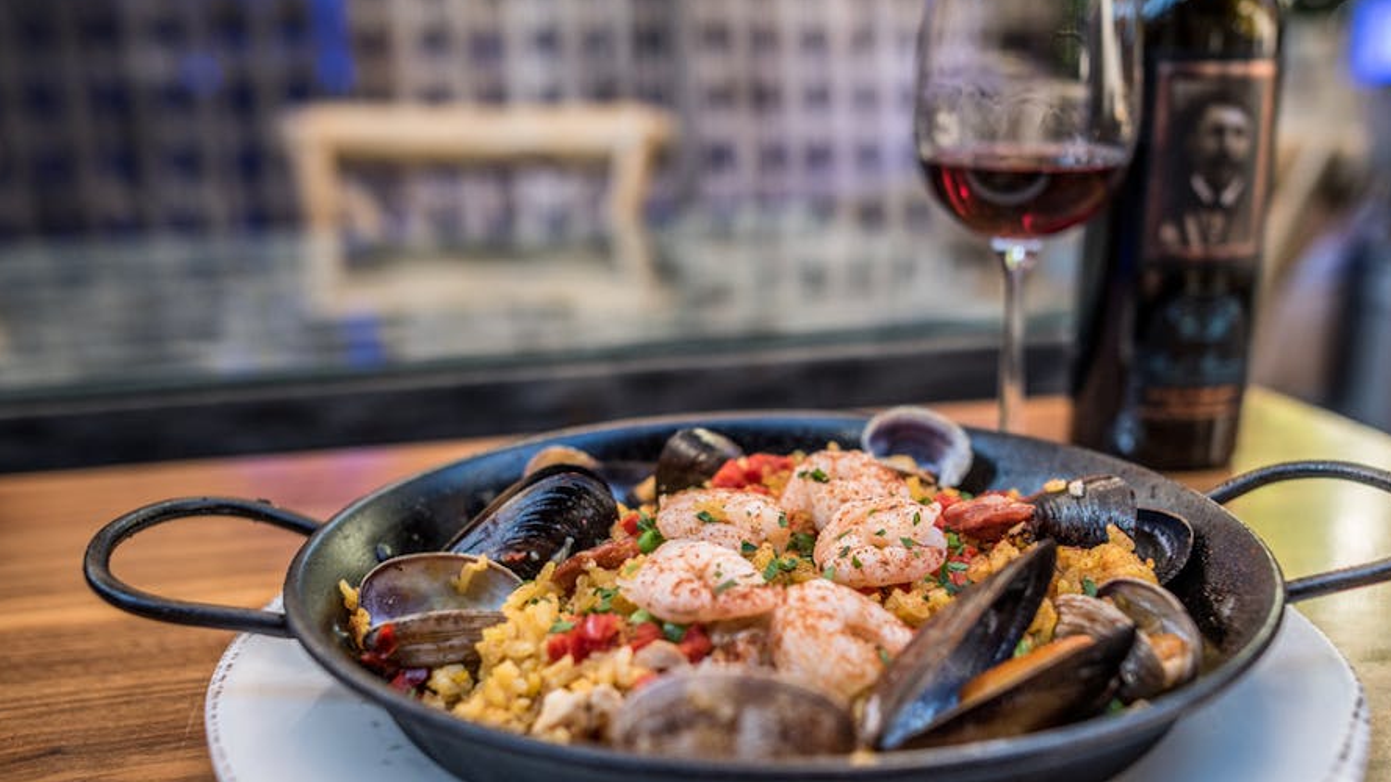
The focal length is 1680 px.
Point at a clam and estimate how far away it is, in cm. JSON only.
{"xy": [731, 718], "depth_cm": 37.6}
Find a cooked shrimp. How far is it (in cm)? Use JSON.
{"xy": [697, 584], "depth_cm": 44.8}
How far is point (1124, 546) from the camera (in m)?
0.497
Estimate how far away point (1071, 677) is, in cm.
39.5
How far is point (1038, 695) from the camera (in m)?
0.392
